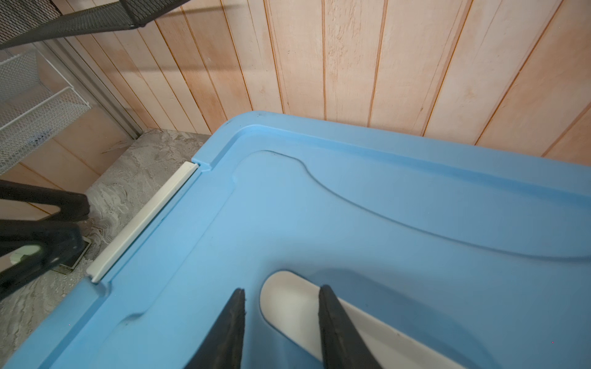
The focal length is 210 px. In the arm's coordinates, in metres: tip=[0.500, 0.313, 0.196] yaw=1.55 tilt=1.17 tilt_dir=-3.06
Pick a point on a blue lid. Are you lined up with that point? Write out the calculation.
Blue lid: pixel (444, 233)
Where the gripper would land if it went straight down: (281, 301)
Gap right in the image: about 0.084 m
Gap up in the image: about 0.025 m
Image right, in the arm's axes = (cos(yaw), sin(yaw)) = (cos(1.55), sin(1.55)) = (0.021, 1.000)
Image up, in the arm's axes = (-sin(yaw), cos(yaw)) = (-1.000, 0.021)
Move = gap right * image right + gap up * image up = 0.084 * (0.021, 1.000) + 0.025 * (-1.000, 0.021) = (-0.023, 0.085) m
New position = tip + move = (0.500, 0.313) + (-0.023, 0.085) = (0.477, 0.398) m
Distance to move = sqrt((-0.023)^2 + 0.085^2) = 0.088 m
Lined up (within 0.02 m)? 0.088 >= 0.02, so no
